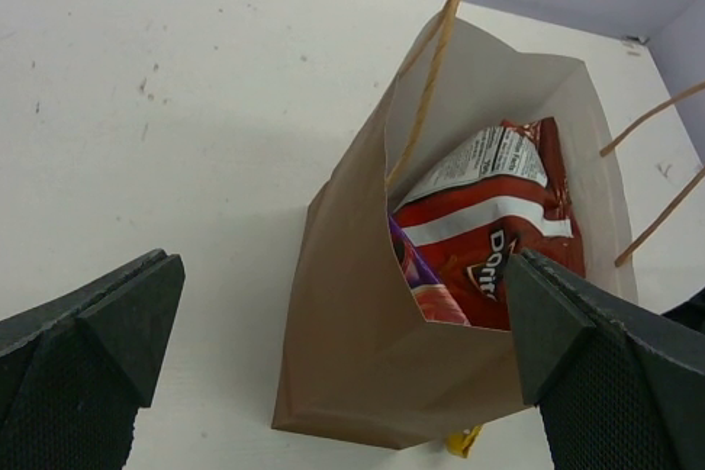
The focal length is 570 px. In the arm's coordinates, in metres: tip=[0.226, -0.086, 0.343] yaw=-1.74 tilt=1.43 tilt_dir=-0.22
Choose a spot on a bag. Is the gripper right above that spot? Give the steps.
Bag: pixel (382, 376)
Going straight down, the gripper lands at: (180, 463)
Offset right in the picture: about 0.078 m
Offset up in the picture: about 0.023 m
Picture right, in the arm's axes = (cos(yaw), sin(yaw)) = (cos(-1.74), sin(-1.74)) = (-0.168, -0.986)
Picture up, in the arm's axes = (-sin(yaw), cos(yaw)) = (0.986, -0.168)
Move = offset right * picture right + offset up * picture up = 0.078 * (-0.168, -0.986) + 0.023 * (0.986, -0.168) = (0.010, -0.081) m
Target = tip + move = (0.226, -0.086) + (0.010, -0.081) = (0.236, -0.167) m
Distance to move = sqrt(0.010^2 + (-0.081)^2) = 0.082 m
Lined up (within 0.02 m)? 0.082 >= 0.02, so no
